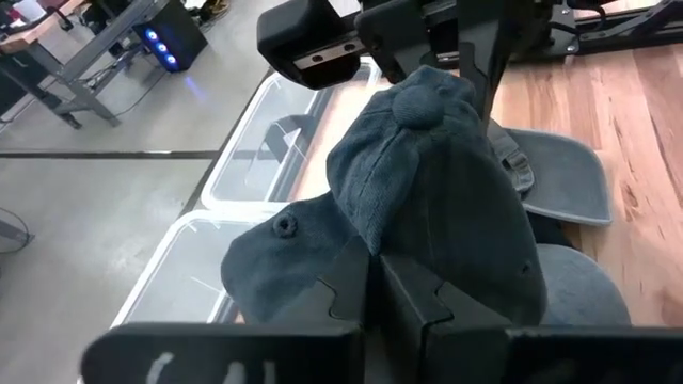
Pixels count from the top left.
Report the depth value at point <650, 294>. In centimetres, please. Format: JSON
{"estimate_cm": 33.4}
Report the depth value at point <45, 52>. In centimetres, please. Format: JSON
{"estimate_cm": 255.7}
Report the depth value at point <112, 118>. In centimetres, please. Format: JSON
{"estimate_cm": 303.1}
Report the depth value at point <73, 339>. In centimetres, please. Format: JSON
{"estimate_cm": 170.8}
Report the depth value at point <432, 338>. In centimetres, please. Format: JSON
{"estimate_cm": 5.7}
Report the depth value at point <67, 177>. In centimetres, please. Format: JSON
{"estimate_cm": 275.7}
